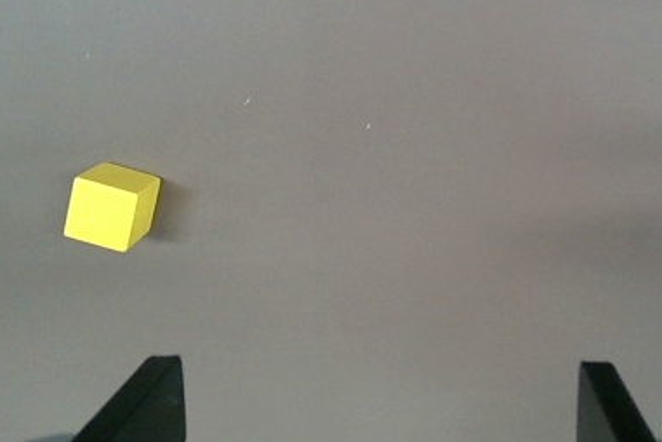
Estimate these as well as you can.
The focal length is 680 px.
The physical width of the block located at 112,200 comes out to 6 centimeters.
